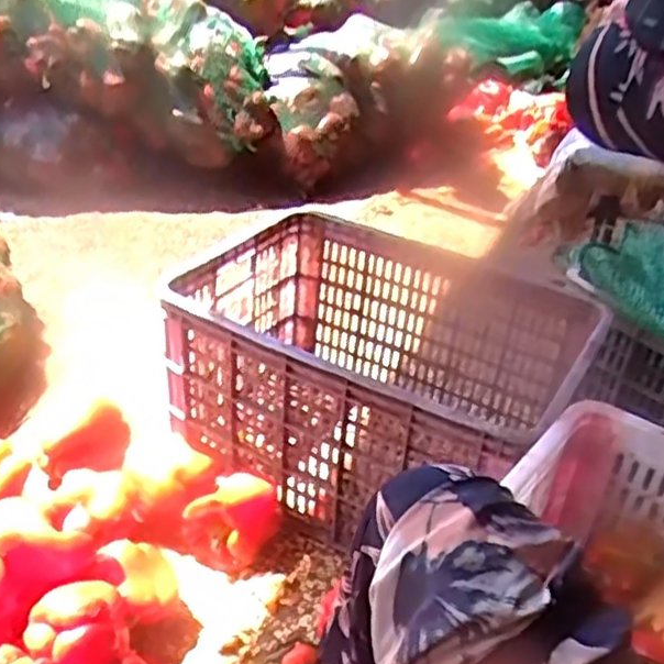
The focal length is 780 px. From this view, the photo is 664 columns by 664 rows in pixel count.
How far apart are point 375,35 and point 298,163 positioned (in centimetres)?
53.5

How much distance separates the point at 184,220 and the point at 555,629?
1584mm

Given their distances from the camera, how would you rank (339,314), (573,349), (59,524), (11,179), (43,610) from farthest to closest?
(11,179) → (339,314) → (573,349) → (59,524) → (43,610)

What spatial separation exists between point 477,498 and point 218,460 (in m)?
0.671

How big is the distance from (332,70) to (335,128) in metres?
0.175

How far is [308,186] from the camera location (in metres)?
2.080

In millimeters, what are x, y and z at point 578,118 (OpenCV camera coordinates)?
(538, -466, 1690)

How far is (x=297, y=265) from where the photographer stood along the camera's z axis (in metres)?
1.290

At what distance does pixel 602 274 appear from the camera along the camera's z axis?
42.69 inches

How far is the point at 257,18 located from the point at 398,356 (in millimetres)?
1732

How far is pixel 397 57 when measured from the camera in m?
2.222

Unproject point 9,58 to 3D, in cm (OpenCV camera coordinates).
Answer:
(-73.2, -62.0, 178.8)

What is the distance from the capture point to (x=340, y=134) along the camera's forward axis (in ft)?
7.095

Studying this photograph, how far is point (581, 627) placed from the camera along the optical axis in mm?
425

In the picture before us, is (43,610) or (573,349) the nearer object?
(43,610)

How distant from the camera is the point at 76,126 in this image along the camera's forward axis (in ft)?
6.049

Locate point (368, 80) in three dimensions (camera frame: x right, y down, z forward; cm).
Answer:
(10.8, -73.4, 228.1)

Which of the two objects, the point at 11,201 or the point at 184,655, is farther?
the point at 11,201

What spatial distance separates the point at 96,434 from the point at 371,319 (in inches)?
18.72

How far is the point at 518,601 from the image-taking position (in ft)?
1.389

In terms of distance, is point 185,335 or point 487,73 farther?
point 487,73

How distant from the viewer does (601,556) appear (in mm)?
816

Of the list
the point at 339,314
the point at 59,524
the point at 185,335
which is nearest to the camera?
the point at 59,524
